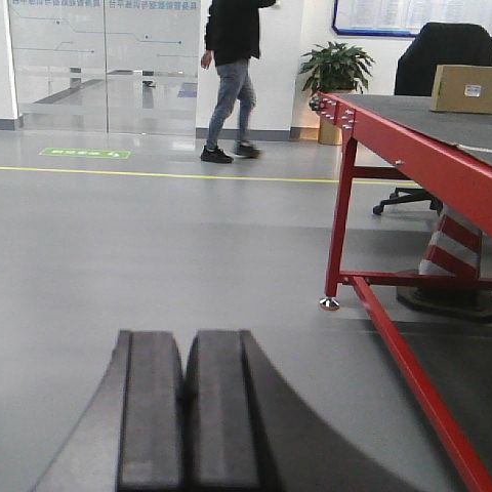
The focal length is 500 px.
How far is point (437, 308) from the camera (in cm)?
196.4
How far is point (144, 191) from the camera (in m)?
3.381
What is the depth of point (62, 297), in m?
2.004
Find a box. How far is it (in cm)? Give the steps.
Position in the image: (463, 87)
Opposite edges: (470, 111), (473, 65)
Span in pixels = sqrt((473 - 470)**2 + (111 - 65)**2) = 46 px
True span ~ 15.3 cm
Distance = focal length * true span / span in pixels = 500 * 15.3 / 46 = 166.3 cm
